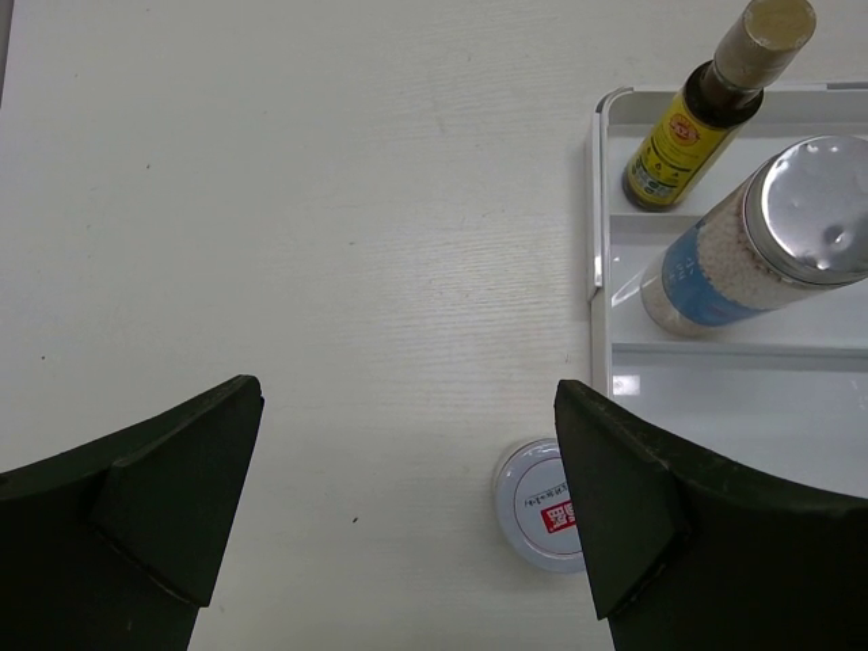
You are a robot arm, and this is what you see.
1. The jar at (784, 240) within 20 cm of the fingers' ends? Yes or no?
yes
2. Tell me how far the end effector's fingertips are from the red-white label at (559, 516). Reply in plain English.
I estimate 13.8 cm.
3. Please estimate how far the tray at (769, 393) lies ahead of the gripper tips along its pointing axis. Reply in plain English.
10.0 cm or so.
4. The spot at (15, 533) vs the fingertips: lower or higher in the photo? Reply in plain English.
In the photo, the spot at (15, 533) appears lower than the fingertips.
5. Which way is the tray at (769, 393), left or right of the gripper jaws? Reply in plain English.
From what I can see, right.
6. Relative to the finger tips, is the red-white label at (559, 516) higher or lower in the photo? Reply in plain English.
In the photo, the red-white label at (559, 516) appears lower than the finger tips.
